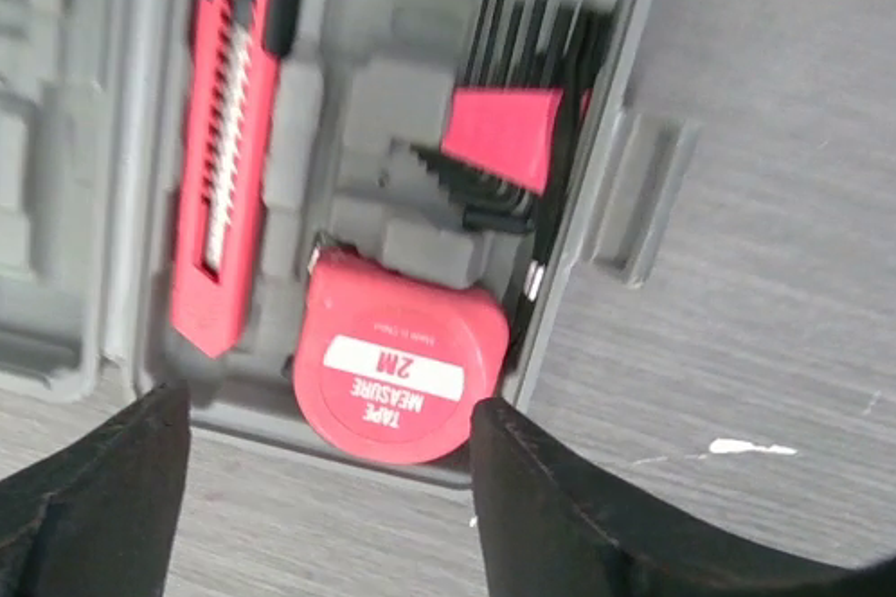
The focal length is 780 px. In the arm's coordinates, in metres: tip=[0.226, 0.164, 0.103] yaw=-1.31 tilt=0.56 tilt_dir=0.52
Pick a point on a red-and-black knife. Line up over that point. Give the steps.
Red-and-black knife: pixel (229, 123)
Where the gripper would land: (375, 294)
Gap right in the picture ≈ -0.042 m
Gap up in the picture ≈ 0.045 m
Picture right, in the arm's axes = (cos(yaw), sin(yaw)) = (cos(-1.31), sin(-1.31)) = (0.258, -0.966)
Picture up, in the arm's axes = (-sin(yaw), cos(yaw)) = (0.966, 0.258)
Move = gap right × picture right + gap up × picture up = -0.042 × (0.258, -0.966) + 0.045 × (0.966, 0.258) = (0.033, 0.052) m
New position = tip + move = (0.226, 0.164) + (0.033, 0.052) = (0.259, 0.216) m
Length of the move = √(0.033² + 0.052²) = 0.062 m
Lined up to begin with (within 0.02 m)? 0.062 ≥ 0.02, so no
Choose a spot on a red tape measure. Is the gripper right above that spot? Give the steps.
Red tape measure: pixel (402, 358)
Where the gripper would land: (375, 294)
Gap right in the picture ≈ 0.008 m
Gap up in the picture ≈ -0.019 m
Picture right, in the arm's axes = (cos(yaw), sin(yaw)) = (cos(-1.31), sin(-1.31)) = (0.258, -0.966)
Picture up, in the arm's axes = (-sin(yaw), cos(yaw)) = (0.966, 0.258)
Move = gap right × picture right + gap up × picture up = 0.008 × (0.258, -0.966) + (-0.019) × (0.966, 0.258) = (-0.016, -0.013) m
New position = tip + move = (0.226, 0.164) + (-0.016, -0.013) = (0.210, 0.151) m
Length of the move = √((-0.016)² + (-0.013)²) = 0.021 m
Lined up (within 0.02 m)? 0.021 ≥ 0.02, so no
